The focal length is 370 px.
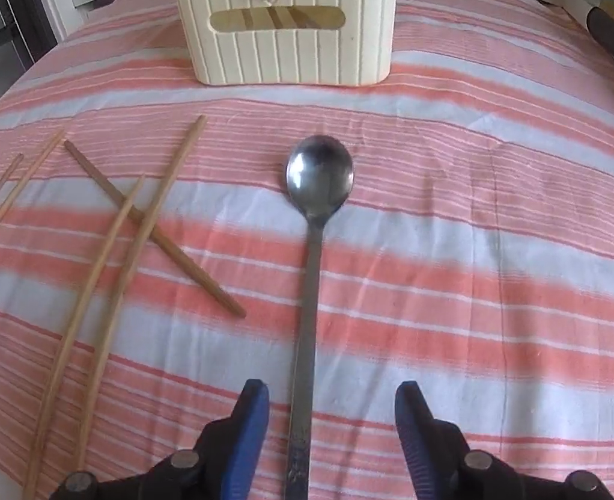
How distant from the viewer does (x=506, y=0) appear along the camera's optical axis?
444 millimetres

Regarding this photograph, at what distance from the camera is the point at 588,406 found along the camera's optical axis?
0.125 meters

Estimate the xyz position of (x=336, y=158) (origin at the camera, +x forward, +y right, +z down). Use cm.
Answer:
(18.9, 1.5, -4.8)

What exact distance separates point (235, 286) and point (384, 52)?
0.202 meters

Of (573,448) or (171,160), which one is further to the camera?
(171,160)

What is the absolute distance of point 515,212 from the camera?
19.0 cm

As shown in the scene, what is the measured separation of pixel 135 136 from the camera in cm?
24.7

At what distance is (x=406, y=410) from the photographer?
9.7 cm

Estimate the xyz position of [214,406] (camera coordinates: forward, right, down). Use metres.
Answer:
(0.142, -0.040, 0.064)

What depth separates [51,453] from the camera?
0.127 m

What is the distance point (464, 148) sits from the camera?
0.220m

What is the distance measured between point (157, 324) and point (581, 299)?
0.218 meters

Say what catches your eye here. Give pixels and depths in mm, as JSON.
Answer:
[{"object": "metal spoon", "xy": [310, 296], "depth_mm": 168}, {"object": "cream utensil holder", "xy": [289, 5], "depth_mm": 213}, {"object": "striped tablecloth", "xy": [517, 236], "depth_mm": 181}]

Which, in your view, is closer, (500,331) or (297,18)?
(500,331)

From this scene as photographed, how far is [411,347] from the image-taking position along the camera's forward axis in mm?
152

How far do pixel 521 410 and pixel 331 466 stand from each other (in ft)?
0.283

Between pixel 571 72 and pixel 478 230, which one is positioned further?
pixel 571 72

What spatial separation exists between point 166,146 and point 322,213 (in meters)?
0.125
